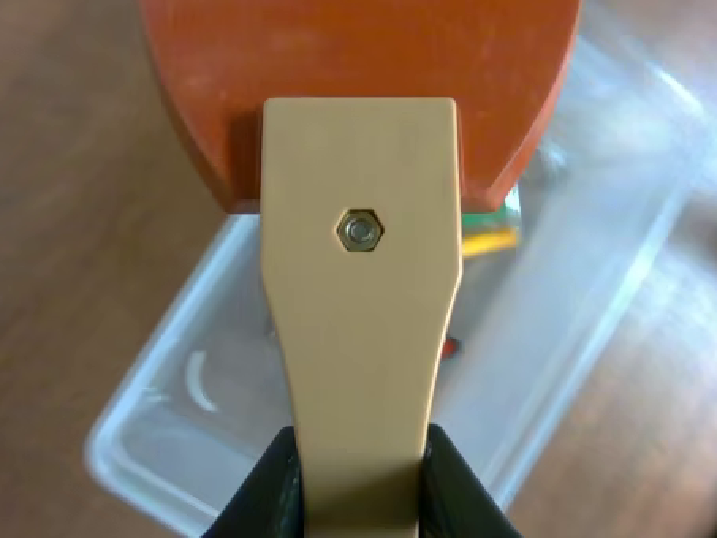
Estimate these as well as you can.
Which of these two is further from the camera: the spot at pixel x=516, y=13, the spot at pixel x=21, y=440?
The spot at pixel x=21, y=440.
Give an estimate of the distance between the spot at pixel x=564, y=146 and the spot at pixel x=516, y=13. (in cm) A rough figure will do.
31 cm.
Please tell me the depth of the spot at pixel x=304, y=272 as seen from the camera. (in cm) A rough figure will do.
8 cm.
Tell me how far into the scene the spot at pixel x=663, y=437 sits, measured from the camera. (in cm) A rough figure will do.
39 cm.
